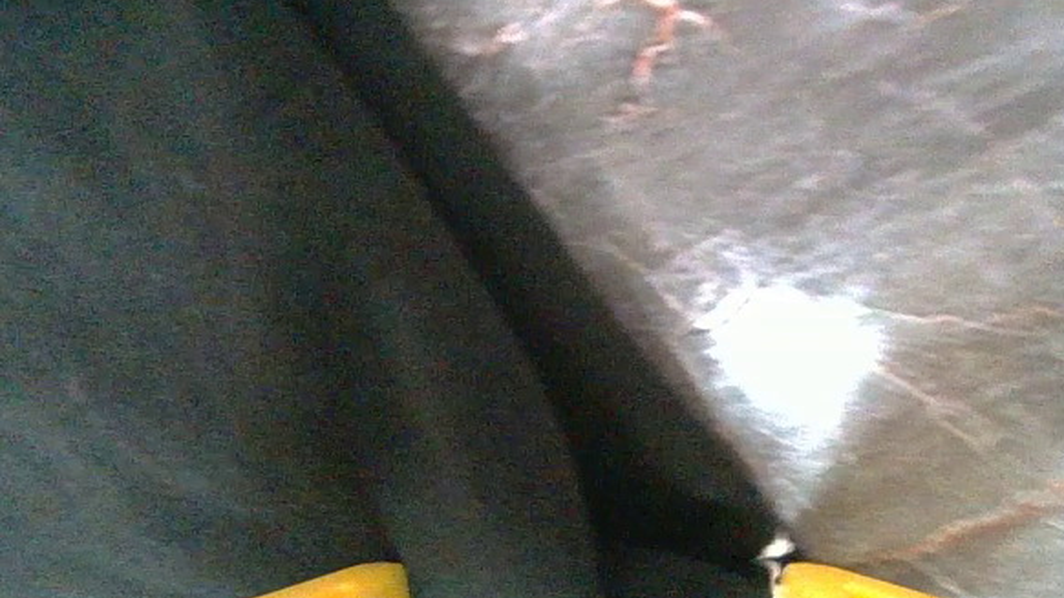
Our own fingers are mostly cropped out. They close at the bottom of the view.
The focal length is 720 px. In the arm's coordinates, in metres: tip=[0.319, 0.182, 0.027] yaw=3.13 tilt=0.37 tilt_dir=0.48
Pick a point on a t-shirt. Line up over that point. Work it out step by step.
T-shirt: pixel (220, 315)
Going straight down, the gripper lands at: (595, 595)
Error right in the picture ≈ -0.047 m
Error up in the picture ≈ 0.034 m
Picture right, in the arm's axes = (cos(yaw), sin(yaw)) = (cos(3.13), sin(3.13)) = (-1.000, 0.012)
Picture up, in the arm's axes = (-sin(yaw), cos(yaw)) = (-0.012, -1.000)
Move = error right × picture right + error up × picture up = -0.047 × (-1.000, 0.012) + 0.034 × (-0.012, -1.000) = (0.047, -0.035) m
Goal = tip + move = (0.319, 0.182) + (0.047, -0.035) = (0.366, 0.147) m
Length of the move = √(0.047² + (-0.035)²) = 0.059 m
Lined up before moving (within 0.02 m)? 0.059 ≥ 0.02, so no
